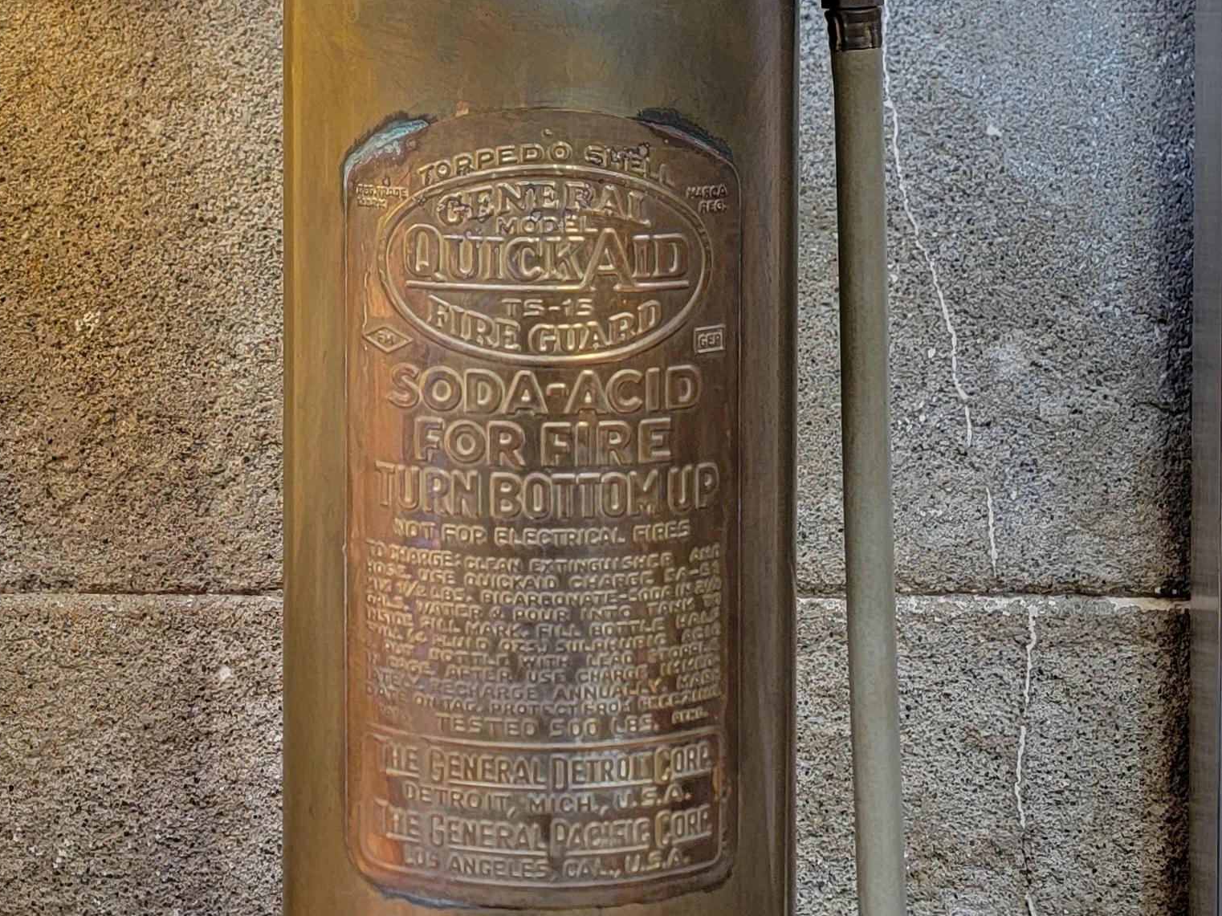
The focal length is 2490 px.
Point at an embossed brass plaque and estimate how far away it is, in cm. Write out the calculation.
Location: (541, 506)
Opposite edges: (541, 112), (541, 900)
Size in the image = 900 − 112 = 788 px
Real size ≈ 26.9 cm
Distance from the camera = focal length × real size / size in the image = 2490 × 26.9 / 788 = 85.0 cm
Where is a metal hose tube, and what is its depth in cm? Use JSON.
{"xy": [873, 541], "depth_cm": 100.4}
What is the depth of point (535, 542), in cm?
84.5
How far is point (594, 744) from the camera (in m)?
0.853
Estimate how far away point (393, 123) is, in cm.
85.6
